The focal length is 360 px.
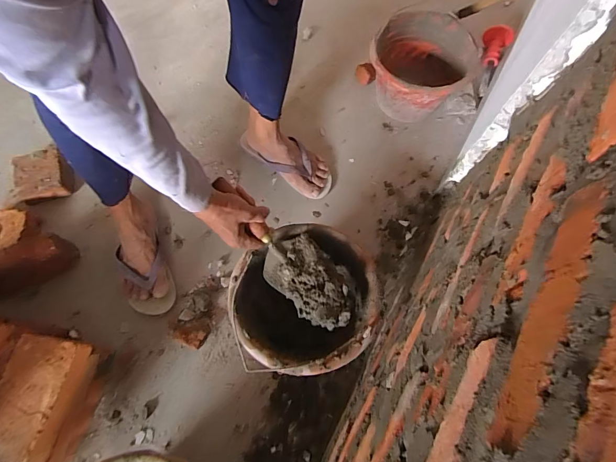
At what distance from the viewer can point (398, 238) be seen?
0.82 m

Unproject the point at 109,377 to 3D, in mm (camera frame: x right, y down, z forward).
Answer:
(-372, 276, 671)

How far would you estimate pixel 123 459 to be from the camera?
502 millimetres

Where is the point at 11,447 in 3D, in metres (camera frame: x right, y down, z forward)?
(-0.422, 0.308, 0.510)

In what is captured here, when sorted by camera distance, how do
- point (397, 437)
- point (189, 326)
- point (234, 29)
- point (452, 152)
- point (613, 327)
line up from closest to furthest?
point (613, 327)
point (397, 437)
point (234, 29)
point (189, 326)
point (452, 152)

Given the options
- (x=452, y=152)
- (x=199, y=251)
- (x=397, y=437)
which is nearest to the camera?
(x=397, y=437)

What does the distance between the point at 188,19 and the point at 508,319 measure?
1127mm

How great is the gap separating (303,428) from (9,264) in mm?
624

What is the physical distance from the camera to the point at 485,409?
23.6cm

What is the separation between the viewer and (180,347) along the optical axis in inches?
28.01

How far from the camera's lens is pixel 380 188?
86.6cm

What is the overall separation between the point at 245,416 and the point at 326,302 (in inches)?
11.65

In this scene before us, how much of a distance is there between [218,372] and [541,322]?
0.61m

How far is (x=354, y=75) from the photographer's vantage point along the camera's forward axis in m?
0.97

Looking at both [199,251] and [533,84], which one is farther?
[199,251]

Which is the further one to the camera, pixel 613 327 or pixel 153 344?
pixel 153 344

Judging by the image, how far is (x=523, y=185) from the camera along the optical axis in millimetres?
403

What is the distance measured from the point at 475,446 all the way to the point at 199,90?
96.7 cm

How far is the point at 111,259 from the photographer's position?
0.78m

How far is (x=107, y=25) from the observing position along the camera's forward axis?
333 mm

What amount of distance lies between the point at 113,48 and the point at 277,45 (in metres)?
0.32

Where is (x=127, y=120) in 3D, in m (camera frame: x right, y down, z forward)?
(-0.185, -0.113, 0.366)

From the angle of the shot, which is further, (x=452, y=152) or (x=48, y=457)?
(x=452, y=152)
